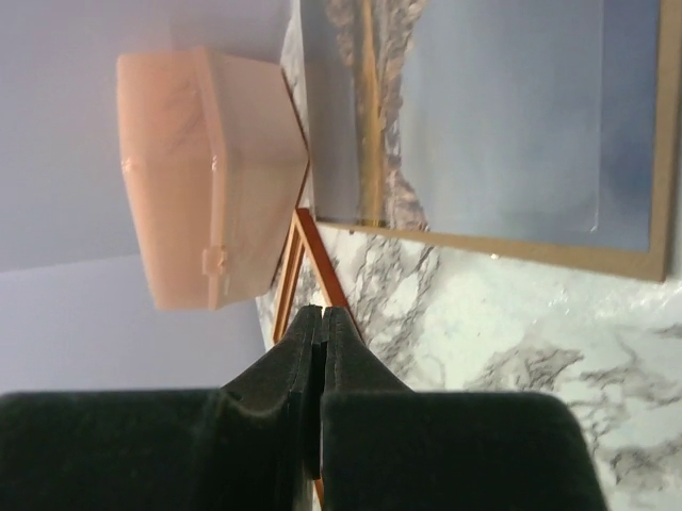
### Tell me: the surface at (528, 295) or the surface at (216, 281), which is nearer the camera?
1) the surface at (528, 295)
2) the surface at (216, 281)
1

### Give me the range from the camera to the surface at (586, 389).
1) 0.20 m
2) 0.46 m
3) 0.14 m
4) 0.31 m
1

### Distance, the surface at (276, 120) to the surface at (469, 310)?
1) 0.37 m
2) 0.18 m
1

